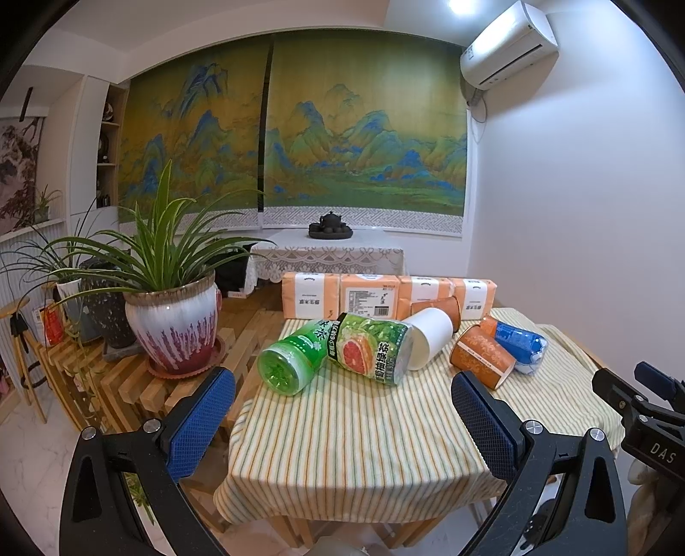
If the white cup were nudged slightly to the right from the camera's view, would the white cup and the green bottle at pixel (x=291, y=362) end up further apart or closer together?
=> Further apart.
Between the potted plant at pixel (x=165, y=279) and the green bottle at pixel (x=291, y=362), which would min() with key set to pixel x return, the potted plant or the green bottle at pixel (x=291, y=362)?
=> The potted plant.
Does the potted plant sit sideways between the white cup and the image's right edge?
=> No.
